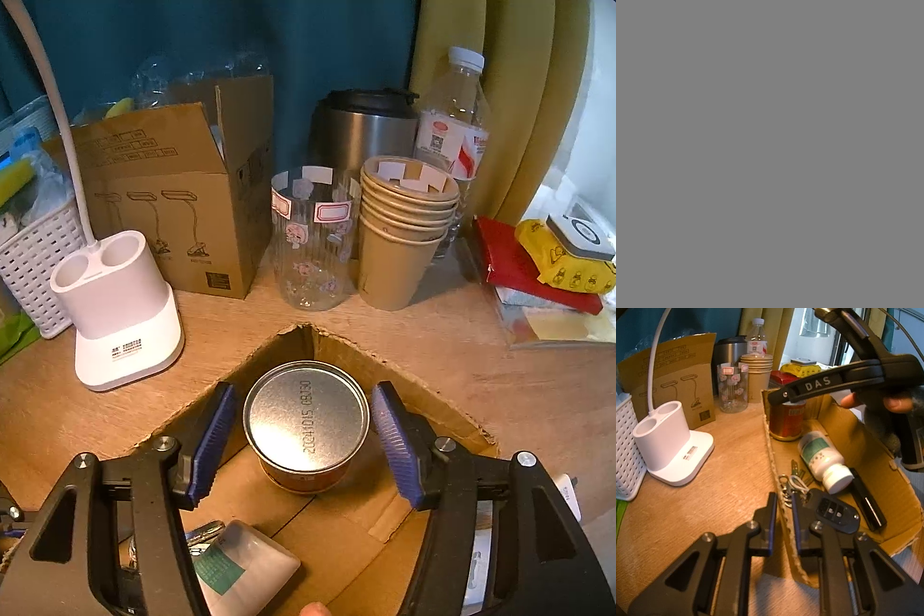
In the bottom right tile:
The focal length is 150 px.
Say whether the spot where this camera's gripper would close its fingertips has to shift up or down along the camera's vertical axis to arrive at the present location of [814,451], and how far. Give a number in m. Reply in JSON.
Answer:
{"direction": "up", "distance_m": 0.046}

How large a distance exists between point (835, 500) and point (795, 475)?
5.7 centimetres

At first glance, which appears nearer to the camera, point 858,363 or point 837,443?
point 858,363

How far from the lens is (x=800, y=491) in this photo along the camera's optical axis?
0.15 m

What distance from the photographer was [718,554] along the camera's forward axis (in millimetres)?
66

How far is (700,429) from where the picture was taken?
0.25 meters

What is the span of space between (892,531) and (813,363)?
20.11 inches

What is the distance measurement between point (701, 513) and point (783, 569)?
104mm

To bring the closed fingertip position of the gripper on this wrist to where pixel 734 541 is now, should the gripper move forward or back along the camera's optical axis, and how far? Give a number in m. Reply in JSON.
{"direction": "back", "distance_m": 0.065}

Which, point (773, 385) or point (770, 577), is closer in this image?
point (770, 577)

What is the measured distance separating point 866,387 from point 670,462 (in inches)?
9.42

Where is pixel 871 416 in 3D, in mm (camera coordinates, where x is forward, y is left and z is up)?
(122, -108, 50)

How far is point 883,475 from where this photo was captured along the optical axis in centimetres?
12.5

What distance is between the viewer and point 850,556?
5.9 cm

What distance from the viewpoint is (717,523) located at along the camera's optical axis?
137 mm

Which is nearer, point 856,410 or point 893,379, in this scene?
point 893,379

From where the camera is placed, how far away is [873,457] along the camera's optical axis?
0.14 meters

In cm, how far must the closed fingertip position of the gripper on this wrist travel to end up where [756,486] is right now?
5.1

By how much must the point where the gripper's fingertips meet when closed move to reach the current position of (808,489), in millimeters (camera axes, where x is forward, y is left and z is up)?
(24, -31, 4)

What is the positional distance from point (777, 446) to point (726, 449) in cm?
7.9

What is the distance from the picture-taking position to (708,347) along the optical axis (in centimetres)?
15.8

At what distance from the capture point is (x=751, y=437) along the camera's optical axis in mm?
237

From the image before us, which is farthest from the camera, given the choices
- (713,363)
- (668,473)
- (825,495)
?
(713,363)

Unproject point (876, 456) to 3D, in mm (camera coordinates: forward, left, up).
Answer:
(134, -122, 7)

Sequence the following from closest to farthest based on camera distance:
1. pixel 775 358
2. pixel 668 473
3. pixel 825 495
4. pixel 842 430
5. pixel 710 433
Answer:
pixel 825 495 < pixel 668 473 < pixel 842 430 < pixel 710 433 < pixel 775 358

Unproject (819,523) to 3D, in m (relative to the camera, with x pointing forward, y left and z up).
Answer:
(0.075, -0.028, -0.036)

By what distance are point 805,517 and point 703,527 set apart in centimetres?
11.0
